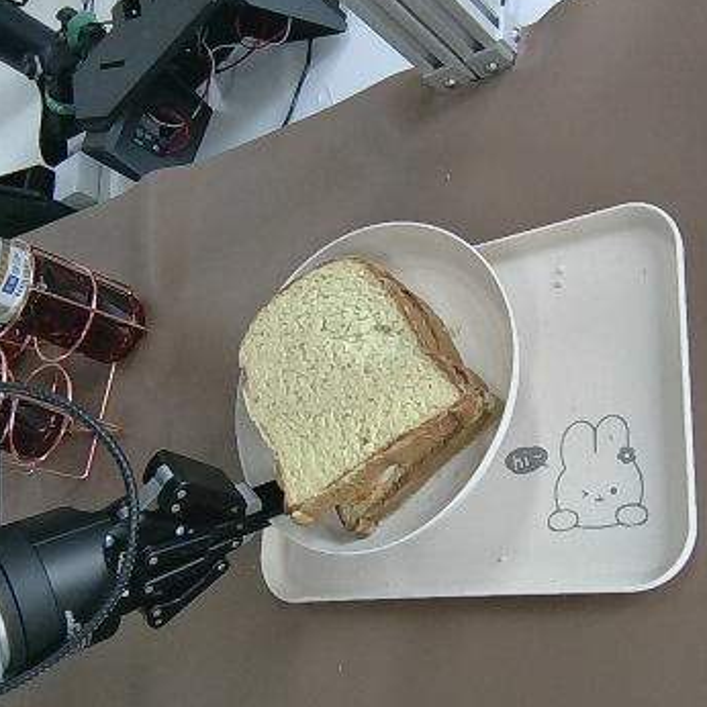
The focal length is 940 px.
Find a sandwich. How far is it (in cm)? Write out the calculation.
Location: (362, 395)
Endpoints: (265, 307), (423, 481)
Span in the image = sqrt((423 - 265)**2 + (481 - 307)**2) = 235 px
Actual span ~ 14.4 cm
Depth = focal length * actual span / span in the image = 940 * 14.4 / 235 = 57.6 cm
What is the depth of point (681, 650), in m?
0.474
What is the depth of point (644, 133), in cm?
56.0
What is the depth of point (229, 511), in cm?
51.0
